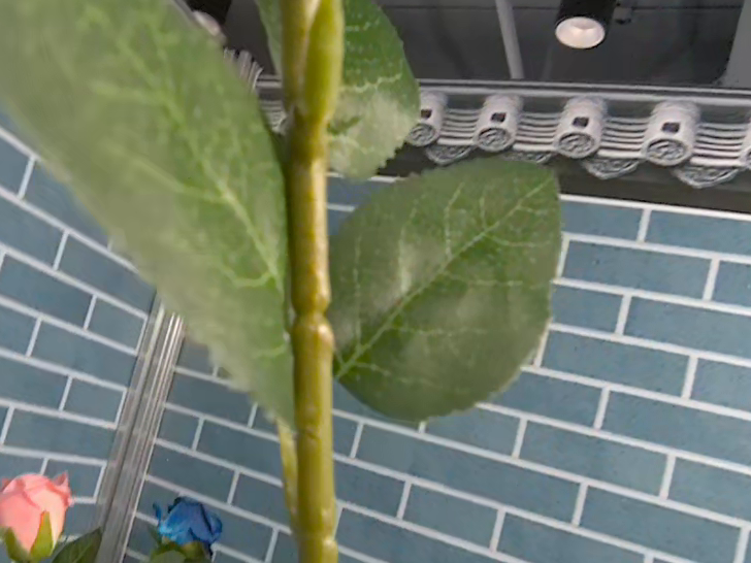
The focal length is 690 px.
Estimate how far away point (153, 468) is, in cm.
79.2
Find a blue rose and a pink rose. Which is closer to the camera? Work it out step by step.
Blue rose: pixel (184, 521), depth ≈ 62.8 cm
Pink rose: pixel (32, 500), depth ≈ 50.1 cm
Compare the depths: 50.1 < 62.8
Answer: pink rose
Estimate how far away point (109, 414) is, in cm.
77.9
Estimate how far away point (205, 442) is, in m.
0.77
